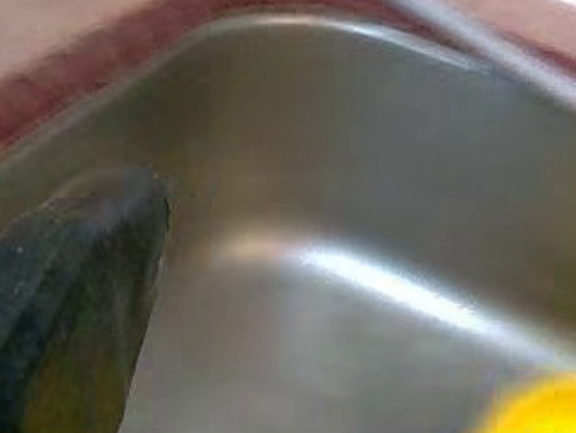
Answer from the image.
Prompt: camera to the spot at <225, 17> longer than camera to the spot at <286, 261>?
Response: no

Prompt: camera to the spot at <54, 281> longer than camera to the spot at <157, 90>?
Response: no

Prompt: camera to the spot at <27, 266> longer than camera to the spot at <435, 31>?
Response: no

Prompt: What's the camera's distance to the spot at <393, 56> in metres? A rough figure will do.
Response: 0.32 m, roughly.

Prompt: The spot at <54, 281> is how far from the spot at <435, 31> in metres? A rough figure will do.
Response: It's about 0.27 m.

